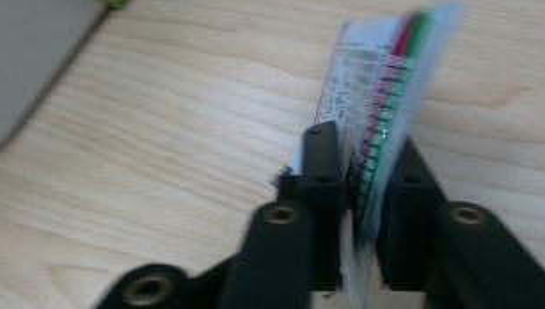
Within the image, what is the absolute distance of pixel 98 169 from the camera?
175mm

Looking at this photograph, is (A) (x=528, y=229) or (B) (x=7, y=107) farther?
(B) (x=7, y=107)

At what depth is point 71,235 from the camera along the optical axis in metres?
0.16

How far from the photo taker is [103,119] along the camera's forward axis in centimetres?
18.6

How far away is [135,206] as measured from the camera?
0.534 feet

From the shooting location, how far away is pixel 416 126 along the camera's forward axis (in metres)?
0.15

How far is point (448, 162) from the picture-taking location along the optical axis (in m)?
0.14

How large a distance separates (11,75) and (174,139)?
0.08 m

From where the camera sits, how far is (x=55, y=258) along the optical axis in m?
0.16

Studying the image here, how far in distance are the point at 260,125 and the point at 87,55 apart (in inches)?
4.18

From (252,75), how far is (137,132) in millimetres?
57

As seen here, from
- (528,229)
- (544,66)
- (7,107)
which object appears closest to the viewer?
(528,229)

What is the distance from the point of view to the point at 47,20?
187 mm

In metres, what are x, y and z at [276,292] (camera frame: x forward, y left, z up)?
(0.055, -0.001, -0.019)

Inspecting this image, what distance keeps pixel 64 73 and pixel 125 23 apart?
40 millimetres

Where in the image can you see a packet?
(382, 86)

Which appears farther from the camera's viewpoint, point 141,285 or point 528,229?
point 528,229

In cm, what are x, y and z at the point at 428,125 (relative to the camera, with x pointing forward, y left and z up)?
(14.9, -6.3, 1.2)
